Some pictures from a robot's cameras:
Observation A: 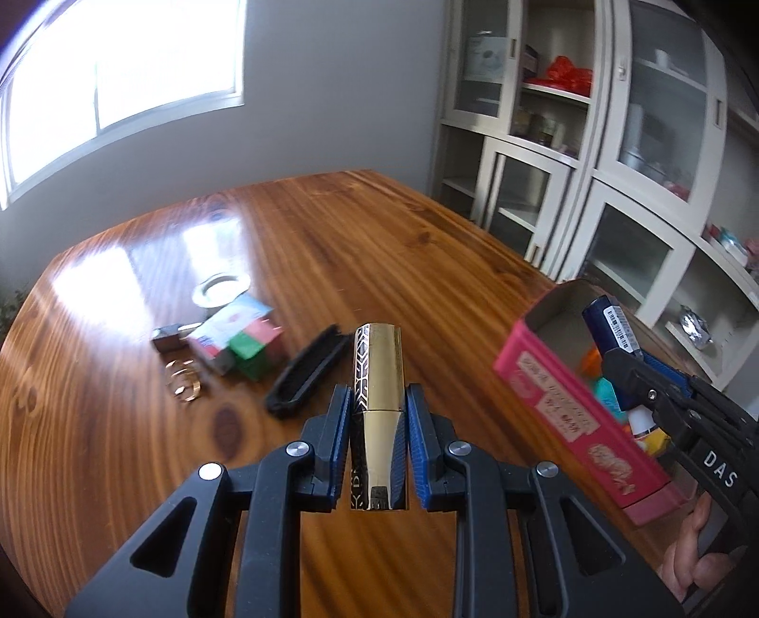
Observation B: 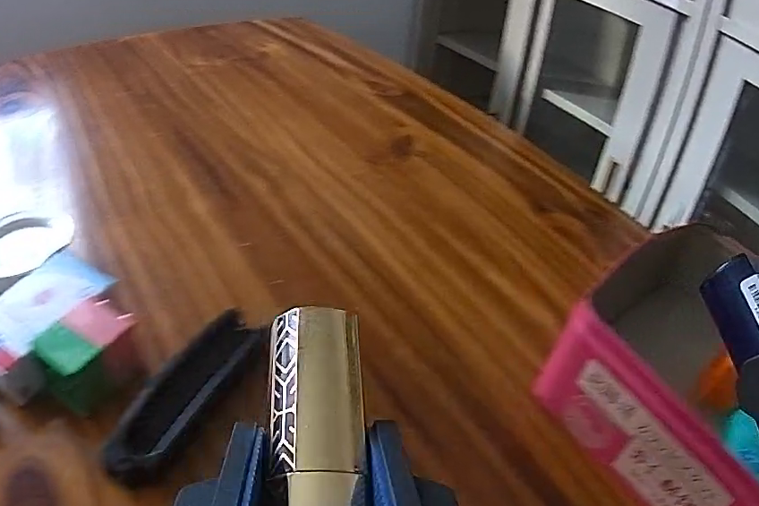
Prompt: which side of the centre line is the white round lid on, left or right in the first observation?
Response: Left.

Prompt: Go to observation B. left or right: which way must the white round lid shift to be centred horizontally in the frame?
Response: Right.

